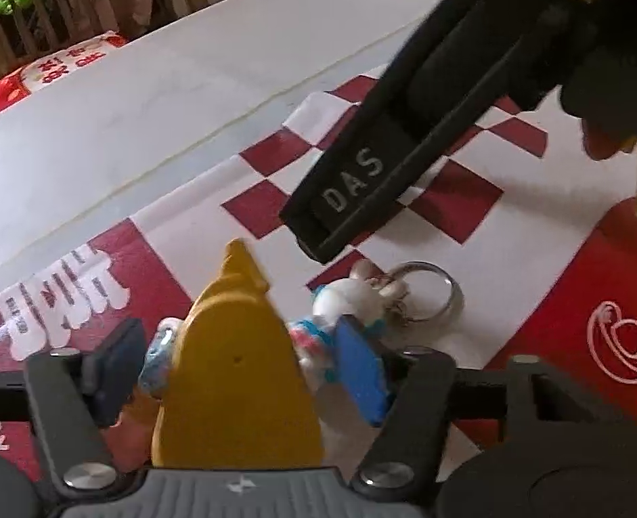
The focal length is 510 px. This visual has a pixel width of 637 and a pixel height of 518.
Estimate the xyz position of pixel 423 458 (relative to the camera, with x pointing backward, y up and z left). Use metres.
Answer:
(-0.070, -0.029, -0.016)

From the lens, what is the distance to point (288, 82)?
310 millimetres

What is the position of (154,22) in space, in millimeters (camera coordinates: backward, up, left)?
(-1633, 860, 579)

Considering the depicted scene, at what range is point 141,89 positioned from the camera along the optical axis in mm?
328

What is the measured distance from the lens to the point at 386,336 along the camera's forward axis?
0.608 ft

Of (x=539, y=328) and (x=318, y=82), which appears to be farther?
(x=318, y=82)

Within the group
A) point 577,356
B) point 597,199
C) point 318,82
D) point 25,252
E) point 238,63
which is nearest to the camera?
point 577,356

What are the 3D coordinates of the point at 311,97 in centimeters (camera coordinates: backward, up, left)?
(-27.4, 8.9, 0.2)

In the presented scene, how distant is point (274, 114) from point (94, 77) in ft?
0.57

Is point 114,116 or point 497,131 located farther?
point 114,116

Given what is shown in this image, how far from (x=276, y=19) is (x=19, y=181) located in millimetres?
240

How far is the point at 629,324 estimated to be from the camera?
0.556 ft

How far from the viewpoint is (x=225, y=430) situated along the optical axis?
0.12 metres

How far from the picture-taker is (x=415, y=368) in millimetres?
100

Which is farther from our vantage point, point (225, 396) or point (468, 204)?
point (468, 204)

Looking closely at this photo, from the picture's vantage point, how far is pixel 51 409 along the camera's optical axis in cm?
7.5

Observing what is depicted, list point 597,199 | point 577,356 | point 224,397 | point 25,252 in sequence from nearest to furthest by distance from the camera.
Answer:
point 224,397 < point 577,356 < point 597,199 < point 25,252

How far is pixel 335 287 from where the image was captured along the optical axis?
16.5cm

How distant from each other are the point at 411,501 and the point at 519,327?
135 millimetres

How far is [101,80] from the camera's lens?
0.35m

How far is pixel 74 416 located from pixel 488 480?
0.212ft

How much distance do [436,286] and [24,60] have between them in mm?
1596

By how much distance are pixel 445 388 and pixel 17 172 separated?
11.62 inches
